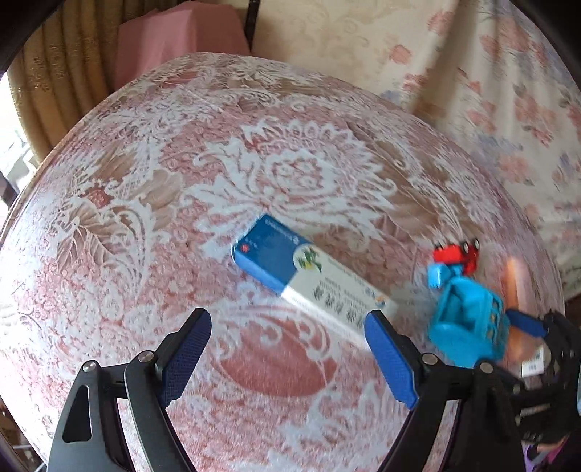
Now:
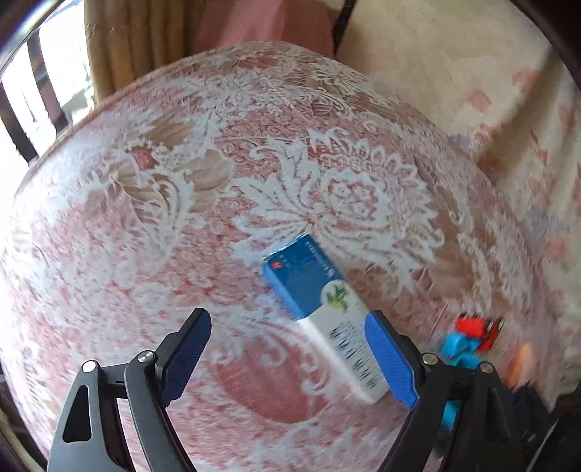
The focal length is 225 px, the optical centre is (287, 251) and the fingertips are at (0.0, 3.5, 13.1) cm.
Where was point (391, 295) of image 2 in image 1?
[360, 248]
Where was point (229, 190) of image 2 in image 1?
[184, 200]
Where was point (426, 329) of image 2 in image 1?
[406, 270]
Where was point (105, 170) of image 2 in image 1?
[65, 219]
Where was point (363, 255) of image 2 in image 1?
[322, 220]
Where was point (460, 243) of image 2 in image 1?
[413, 186]
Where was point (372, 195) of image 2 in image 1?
[315, 166]
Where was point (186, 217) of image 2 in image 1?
[152, 236]
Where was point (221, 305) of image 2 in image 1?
[207, 304]
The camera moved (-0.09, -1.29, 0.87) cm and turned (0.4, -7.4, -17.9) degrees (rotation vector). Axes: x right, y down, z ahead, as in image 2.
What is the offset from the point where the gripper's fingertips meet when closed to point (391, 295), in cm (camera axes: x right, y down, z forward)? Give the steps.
Match in image 1: (360, 248)
Lens distortion: too large to triangulate
Depth by eye ≈ 15.2 cm
Right of the camera ≈ 7.7 cm
Down from the camera ≈ 3.2 cm
Offset = (right, down, depth) - fingertips = (7.7, 3.2, 15.2) - (0.0, 3.5, 13.1) = (7.7, -0.3, 2.1) cm
Is that point where the fingertips would close? no
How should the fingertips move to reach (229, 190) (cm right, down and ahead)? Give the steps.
Match in image 1: (184, 200)
Lens distortion: too large to triangulate
Depth by eye ≈ 15.9 cm
Right of the camera ≈ -4.3 cm
Down from the camera ≈ -4.6 cm
Offset = (right, down, depth) - fingertips = (-4.3, -4.6, 15.9) - (0.0, 3.5, 13.1) = (-4.3, -8.1, 2.8) cm
Is that point where the fingertips would close? no
